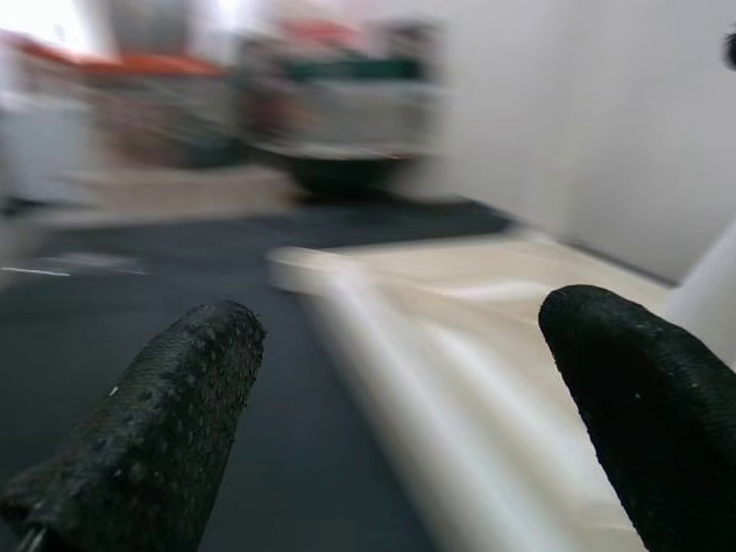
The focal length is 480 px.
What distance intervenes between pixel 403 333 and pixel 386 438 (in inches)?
3.57

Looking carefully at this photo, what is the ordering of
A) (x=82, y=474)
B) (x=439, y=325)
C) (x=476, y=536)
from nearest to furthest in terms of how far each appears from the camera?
(x=82, y=474)
(x=476, y=536)
(x=439, y=325)

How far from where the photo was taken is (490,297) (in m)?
0.47

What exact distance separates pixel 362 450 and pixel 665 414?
0.868ft

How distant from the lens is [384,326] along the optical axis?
1.276 ft

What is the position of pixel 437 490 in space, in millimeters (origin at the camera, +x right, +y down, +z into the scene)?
(39, 120, 265)

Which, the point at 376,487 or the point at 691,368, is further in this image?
the point at 376,487

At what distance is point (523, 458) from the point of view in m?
0.27

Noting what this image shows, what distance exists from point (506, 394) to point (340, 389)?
0.13 meters

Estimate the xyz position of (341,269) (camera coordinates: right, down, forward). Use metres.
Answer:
(-0.028, -0.007, 0.491)

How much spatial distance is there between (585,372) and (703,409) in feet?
0.08

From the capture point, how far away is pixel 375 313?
0.41 metres

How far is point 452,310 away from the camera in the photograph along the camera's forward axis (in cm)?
44.1

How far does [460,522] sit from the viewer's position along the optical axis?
0.24 m

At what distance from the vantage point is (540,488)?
0.25 metres

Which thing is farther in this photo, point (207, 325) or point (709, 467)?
point (207, 325)

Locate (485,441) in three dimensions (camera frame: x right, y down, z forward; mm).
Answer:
(68, 97, 277)

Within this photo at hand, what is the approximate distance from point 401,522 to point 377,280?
0.836ft

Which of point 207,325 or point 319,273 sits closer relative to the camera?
point 207,325

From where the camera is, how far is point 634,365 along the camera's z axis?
7.2 cm

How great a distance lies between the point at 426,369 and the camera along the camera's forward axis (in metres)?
0.34

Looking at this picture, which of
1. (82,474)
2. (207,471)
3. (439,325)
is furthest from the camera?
(439,325)
